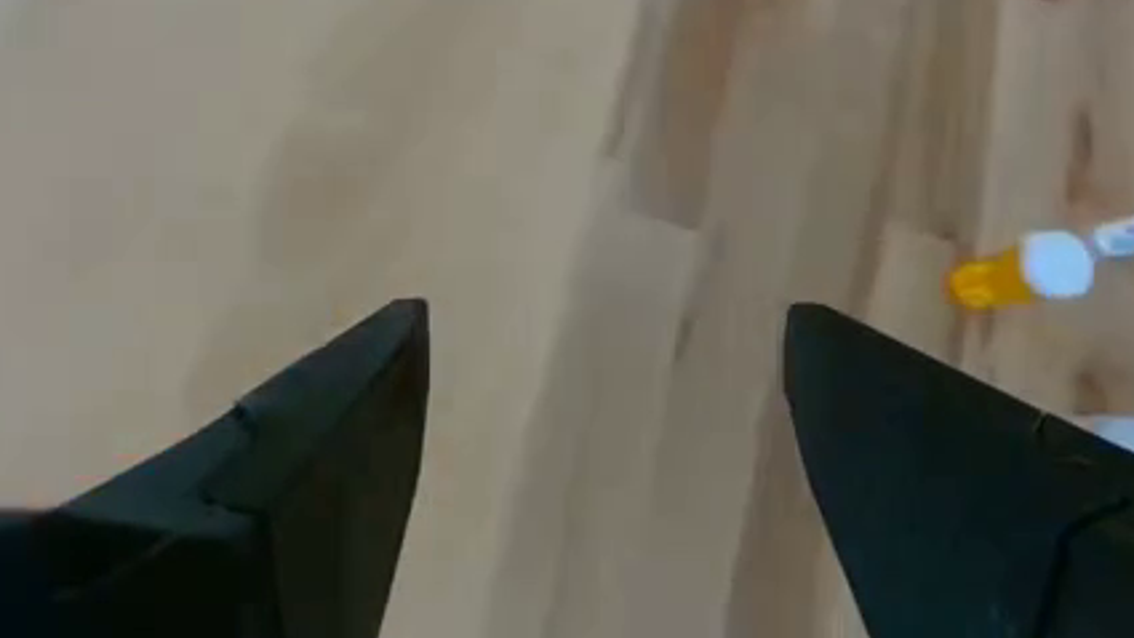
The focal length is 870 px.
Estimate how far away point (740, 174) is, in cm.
39.7
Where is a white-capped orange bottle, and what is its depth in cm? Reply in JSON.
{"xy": [1047, 268], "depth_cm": 34.0}
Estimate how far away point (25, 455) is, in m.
0.190
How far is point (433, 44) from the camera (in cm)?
23.0
